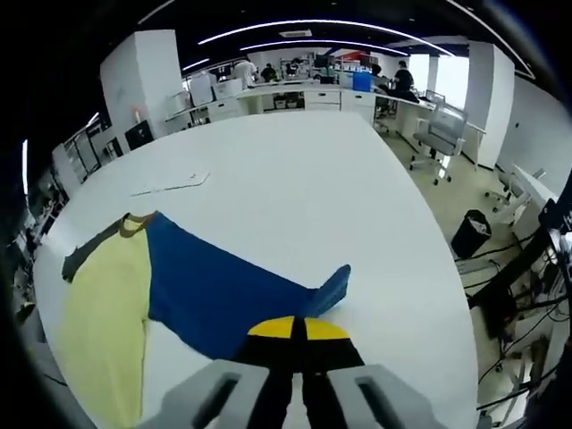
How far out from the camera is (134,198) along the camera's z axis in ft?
1.30

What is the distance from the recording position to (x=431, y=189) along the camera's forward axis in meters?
1.57

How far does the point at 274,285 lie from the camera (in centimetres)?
20.6

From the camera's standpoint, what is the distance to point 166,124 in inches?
77.54

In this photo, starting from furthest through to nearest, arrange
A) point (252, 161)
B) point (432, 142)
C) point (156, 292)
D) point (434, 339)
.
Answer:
point (432, 142), point (252, 161), point (156, 292), point (434, 339)

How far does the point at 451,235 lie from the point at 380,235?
59.11 inches

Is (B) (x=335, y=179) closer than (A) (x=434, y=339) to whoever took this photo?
No

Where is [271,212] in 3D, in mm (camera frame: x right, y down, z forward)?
(-37, -28, 298)

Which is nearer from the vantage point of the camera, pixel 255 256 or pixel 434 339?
pixel 434 339

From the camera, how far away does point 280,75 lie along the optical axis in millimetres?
4005

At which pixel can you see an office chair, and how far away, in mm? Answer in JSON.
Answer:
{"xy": [438, 130], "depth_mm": 1552}

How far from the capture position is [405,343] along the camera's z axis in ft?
0.48

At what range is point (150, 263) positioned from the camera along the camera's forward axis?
23.4cm

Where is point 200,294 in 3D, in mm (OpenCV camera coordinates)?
(-114, 79, 200)

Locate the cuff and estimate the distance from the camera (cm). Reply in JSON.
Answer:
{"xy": [332, 286], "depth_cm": 13.9}

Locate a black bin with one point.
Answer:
(469, 232)

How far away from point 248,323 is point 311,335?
113mm

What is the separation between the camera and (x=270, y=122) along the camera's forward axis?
0.67 metres

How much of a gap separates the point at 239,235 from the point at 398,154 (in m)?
2.52

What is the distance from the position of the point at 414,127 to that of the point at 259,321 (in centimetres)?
316.0

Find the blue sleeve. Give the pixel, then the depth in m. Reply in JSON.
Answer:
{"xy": [214, 290], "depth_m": 0.204}
